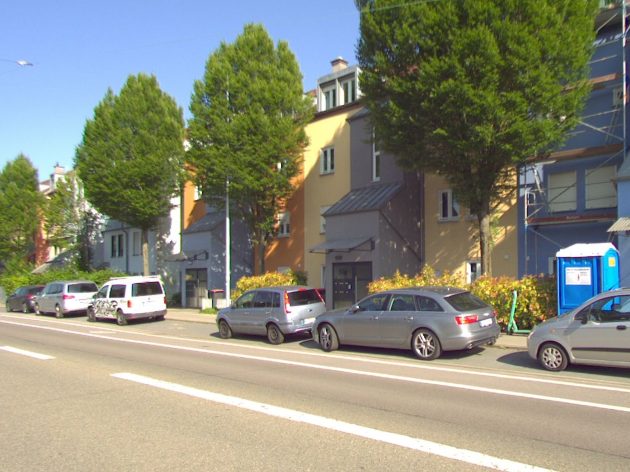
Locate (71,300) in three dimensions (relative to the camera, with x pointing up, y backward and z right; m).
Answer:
(-2.93, -26.67, -11.20)

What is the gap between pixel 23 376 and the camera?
9.21 metres

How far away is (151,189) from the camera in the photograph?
30.7m

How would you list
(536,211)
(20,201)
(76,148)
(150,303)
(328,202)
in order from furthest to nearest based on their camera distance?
(20,201), (76,148), (328,202), (150,303), (536,211)

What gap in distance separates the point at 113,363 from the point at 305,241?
16.8 m

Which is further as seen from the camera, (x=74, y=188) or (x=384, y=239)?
(x=74, y=188)

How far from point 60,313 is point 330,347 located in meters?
18.0

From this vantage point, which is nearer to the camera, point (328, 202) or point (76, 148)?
point (328, 202)

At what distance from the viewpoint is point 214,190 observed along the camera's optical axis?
23.6 metres

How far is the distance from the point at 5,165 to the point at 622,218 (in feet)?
146

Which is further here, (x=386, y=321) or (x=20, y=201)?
(x=20, y=201)

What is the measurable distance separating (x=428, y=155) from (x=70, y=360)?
1062 centimetres

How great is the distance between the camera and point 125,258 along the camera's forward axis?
39.6 m

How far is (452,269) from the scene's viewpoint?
20.4 meters

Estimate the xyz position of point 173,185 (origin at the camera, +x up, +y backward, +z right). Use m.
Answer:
(2.68, -31.49, -7.66)

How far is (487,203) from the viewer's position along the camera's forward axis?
661 inches

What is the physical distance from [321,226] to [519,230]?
10178 millimetres

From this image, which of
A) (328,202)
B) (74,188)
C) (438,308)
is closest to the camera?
(438,308)

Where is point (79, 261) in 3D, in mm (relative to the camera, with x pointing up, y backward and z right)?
(-1711, -37482, -15152)

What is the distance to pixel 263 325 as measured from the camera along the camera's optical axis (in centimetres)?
1539

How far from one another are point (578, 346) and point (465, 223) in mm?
11245

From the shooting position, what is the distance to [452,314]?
11.1 meters

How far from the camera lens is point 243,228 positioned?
29.7 meters
